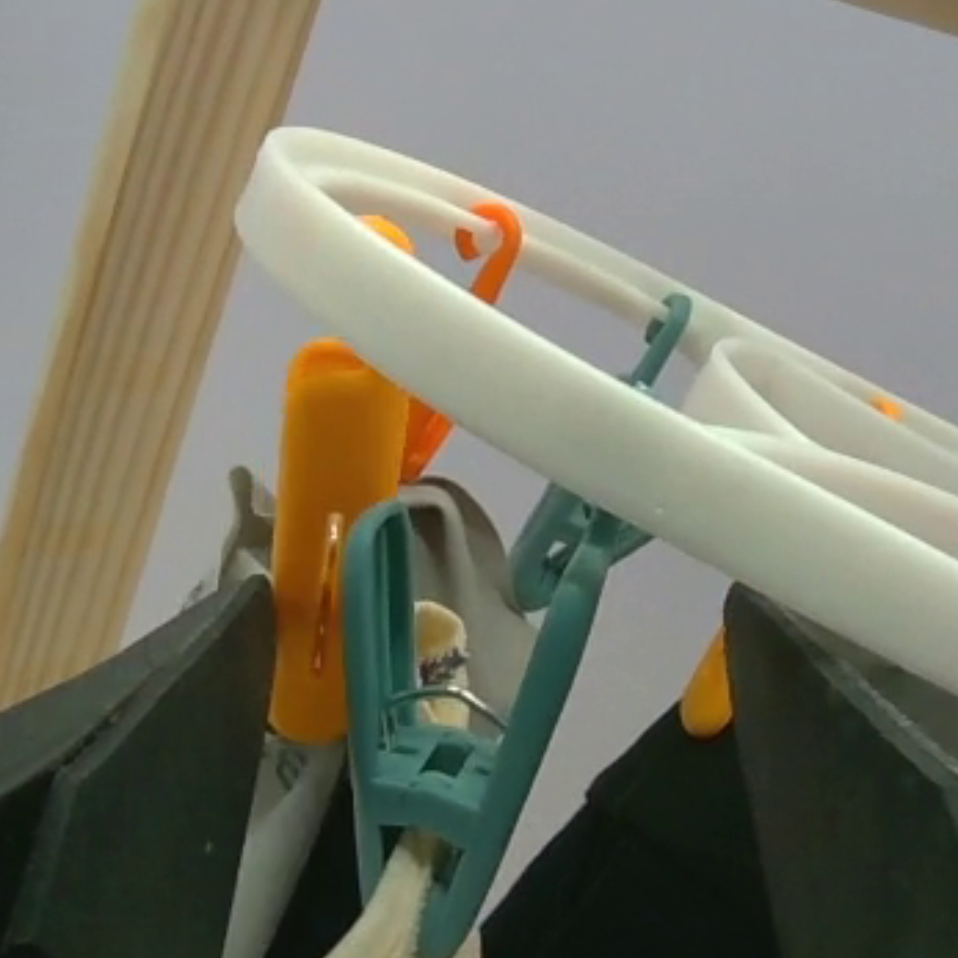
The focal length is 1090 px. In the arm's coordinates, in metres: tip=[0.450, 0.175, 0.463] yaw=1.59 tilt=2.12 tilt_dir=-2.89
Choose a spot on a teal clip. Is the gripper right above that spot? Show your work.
Teal clip: pixel (434, 777)
Spot straight below the gripper: (456, 707)
Error right in the image ≈ 0.000 m
Error up in the image ≈ -0.013 m
Image right, in the arm's axes = (cos(yaw), sin(yaw)) = (cos(1.59), sin(1.59)) = (-0.019, 1.000)
Image up, in the arm's axes = (-sin(yaw), cos(yaw)) = (-1.000, -0.019)
Move = error right × image right + error up × image up = 0.000 × (-0.019, 1.000) + (-0.013) × (-1.000, -0.019) = (0.013, 0.000) m
Goal = tip + move = (0.450, 0.175) + (0.013, 0.000) = (0.463, 0.175) m
Length of the move = √(0.013² + 0.000²) = 0.013 m
Lined up (within 0.02 m)? 0.013 < 0.02, so yes
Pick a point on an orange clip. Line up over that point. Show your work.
Orange clip: pixel (340, 443)
Spot straight below the gripper: (456, 707)
Error right in the image ≈ -0.027 m
Error up in the image ≈ 0.000 m
Image right, in the arm's axes = (cos(yaw), sin(yaw)) = (cos(1.59), sin(1.59)) = (-0.019, 1.000)
Image up, in the arm's axes = (-sin(yaw), cos(yaw)) = (-1.000, -0.019)
Move = error right × image right + error up × image up = -0.027 × (-0.019, 1.000) + 0.000 × (-1.000, -0.019) = (0.001, -0.027) m
Goal = tip + move = (0.450, 0.175) + (0.001, -0.027) = (0.451, 0.148) m
Length of the move = √(0.001² + (-0.027)²) = 0.027 m
Lined up to begin with (within 0.02 m)? 0.027 ≥ 0.02, so no
